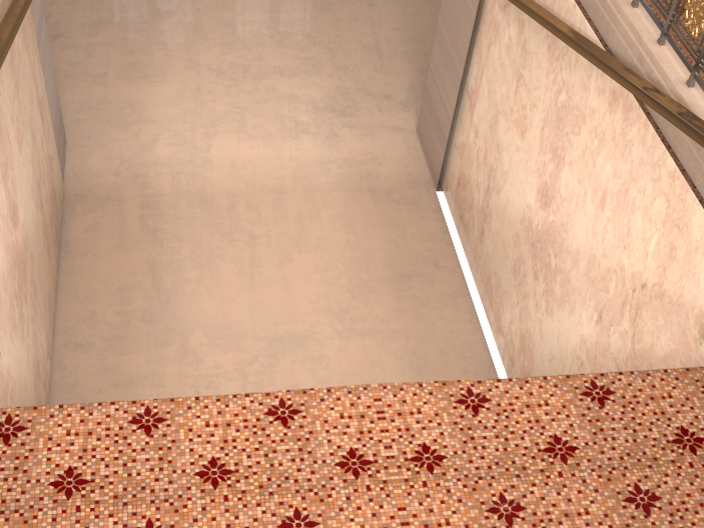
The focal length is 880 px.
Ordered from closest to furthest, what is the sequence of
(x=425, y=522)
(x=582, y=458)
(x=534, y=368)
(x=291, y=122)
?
1. (x=425, y=522)
2. (x=582, y=458)
3. (x=534, y=368)
4. (x=291, y=122)

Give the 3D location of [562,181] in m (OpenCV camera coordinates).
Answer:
(1.53, -0.59, 6.72)

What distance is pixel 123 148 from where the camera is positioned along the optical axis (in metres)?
9.69

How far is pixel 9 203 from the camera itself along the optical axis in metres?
6.12

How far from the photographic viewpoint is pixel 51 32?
441 inches

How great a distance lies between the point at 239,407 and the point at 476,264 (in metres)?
5.29

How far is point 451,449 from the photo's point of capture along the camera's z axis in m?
3.63

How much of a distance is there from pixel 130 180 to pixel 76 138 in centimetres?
96

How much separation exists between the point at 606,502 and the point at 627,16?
3.49 meters

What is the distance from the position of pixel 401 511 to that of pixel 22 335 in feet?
12.7

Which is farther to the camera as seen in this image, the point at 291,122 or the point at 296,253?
the point at 291,122

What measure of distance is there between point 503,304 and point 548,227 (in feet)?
3.86

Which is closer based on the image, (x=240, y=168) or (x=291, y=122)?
(x=240, y=168)

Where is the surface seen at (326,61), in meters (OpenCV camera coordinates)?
(-0.32, -2.48, 11.31)

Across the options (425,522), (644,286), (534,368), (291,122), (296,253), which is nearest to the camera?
(425,522)

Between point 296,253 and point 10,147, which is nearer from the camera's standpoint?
point 10,147

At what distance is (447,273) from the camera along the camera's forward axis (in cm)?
877

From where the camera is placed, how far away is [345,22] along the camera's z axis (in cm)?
1201

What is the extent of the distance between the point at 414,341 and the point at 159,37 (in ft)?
18.6

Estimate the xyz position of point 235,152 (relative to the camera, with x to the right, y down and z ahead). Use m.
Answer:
(-1.28, -1.21, 9.82)

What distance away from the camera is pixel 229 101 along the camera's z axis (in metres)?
10.5

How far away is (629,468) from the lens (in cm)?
365

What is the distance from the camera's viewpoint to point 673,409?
391cm
